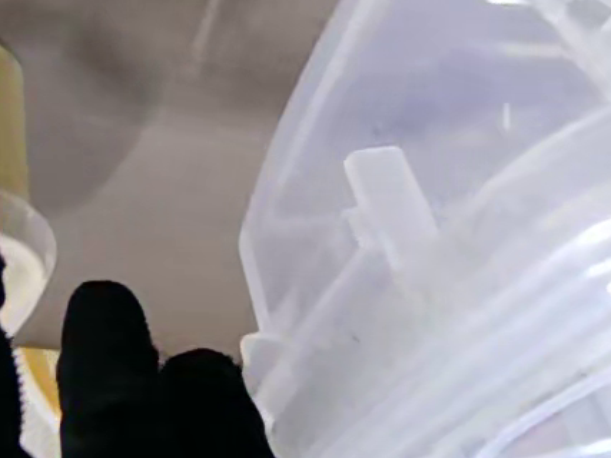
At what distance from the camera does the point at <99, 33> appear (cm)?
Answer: The camera is 18.8cm from the point at <99, 33>.
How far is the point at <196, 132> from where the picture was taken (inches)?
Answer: The point at <196, 132> sits about 9.3in away.
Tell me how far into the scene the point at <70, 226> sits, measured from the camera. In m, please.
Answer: 0.280m from the camera.
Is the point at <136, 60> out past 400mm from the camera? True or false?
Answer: false
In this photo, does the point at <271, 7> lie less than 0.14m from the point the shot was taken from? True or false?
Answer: false
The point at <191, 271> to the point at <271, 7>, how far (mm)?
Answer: Roughly 163mm in a straight line.
